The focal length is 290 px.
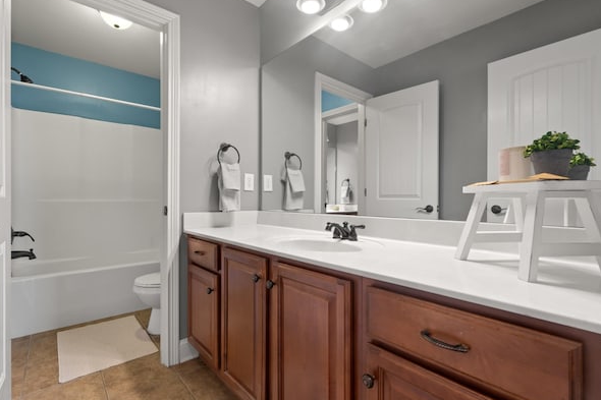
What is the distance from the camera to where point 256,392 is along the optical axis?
114 cm

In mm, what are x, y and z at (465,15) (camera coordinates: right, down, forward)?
(655, -733, 1166)

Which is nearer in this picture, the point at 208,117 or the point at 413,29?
the point at 413,29

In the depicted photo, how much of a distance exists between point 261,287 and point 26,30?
3.09m

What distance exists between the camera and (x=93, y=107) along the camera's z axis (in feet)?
9.74

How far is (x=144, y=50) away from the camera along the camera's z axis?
282 cm

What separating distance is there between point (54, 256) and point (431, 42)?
3.37 meters

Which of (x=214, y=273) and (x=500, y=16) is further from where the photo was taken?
(x=214, y=273)

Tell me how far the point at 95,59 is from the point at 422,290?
3685 millimetres

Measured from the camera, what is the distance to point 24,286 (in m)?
2.05

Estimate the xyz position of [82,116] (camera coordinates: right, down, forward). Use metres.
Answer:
(-2.20, -0.84, 2.90)

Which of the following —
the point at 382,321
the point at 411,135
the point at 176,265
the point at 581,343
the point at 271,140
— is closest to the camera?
the point at 581,343

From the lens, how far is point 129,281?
2.49 meters

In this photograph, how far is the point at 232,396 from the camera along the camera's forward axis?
56.9 inches

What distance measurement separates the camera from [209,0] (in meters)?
1.89

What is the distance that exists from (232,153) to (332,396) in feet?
5.11

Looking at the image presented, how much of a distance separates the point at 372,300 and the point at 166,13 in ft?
6.26

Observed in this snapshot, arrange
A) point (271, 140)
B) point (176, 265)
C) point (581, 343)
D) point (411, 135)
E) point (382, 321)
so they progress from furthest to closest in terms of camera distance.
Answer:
point (271, 140) → point (176, 265) → point (411, 135) → point (382, 321) → point (581, 343)

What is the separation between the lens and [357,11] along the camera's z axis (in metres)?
1.55

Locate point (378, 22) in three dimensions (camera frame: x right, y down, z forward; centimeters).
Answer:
(39, -89, 147)

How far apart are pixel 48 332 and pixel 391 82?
283 centimetres

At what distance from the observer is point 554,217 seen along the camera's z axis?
3.06ft

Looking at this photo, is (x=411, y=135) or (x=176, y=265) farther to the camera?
(x=176, y=265)
